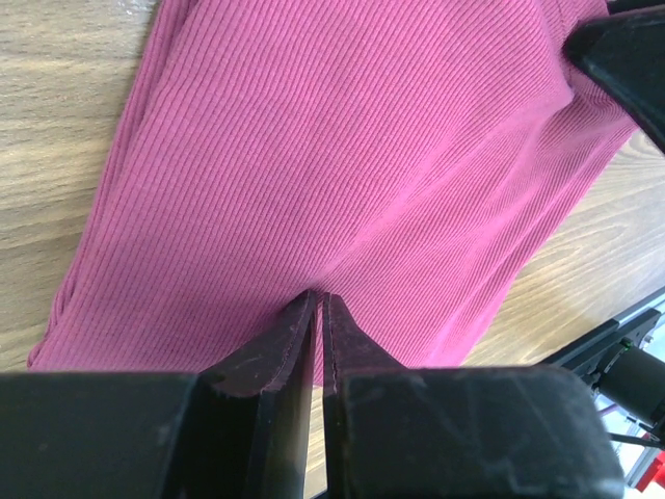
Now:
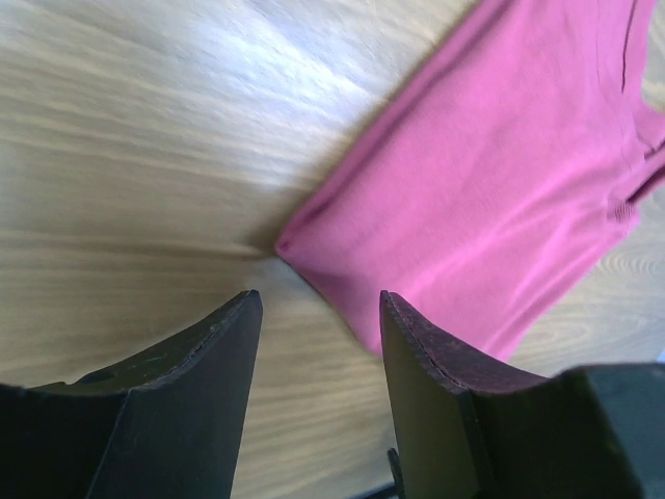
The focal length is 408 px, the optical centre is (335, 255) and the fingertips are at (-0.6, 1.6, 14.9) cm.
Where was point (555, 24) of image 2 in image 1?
out of view
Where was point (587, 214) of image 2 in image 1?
[557, 114]
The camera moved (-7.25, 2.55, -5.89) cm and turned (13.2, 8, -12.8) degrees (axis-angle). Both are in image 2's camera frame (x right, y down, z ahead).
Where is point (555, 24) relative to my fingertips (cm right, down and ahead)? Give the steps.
Same point in image 1: out of view, so can't triangulate
Estimated depth ≈ 18.0 cm
Right of the camera ≈ 9.9 cm
Down from the camera ≈ -10.3 cm
From the fingertips = (right, down, depth) − fingertips = (9.9, -10.3, 18.0) − (-0.6, 1.6, 14.9) = (10.5, -11.9, 3.1) cm
Between the fingers? no
